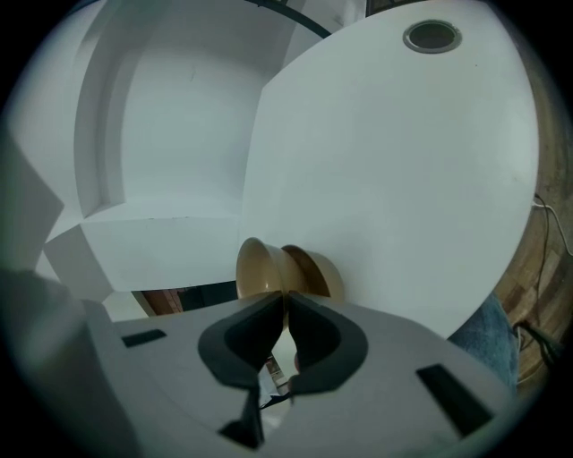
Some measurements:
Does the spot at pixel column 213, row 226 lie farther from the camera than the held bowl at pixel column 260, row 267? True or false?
true
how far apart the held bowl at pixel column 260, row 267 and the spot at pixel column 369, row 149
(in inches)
I'd say 7 in.
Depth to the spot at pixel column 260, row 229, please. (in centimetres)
Looks like 36 cm.
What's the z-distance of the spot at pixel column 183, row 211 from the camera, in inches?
It's 18 in away.
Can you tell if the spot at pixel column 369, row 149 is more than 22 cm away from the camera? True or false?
false
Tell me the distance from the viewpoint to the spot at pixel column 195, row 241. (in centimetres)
About 49 cm.
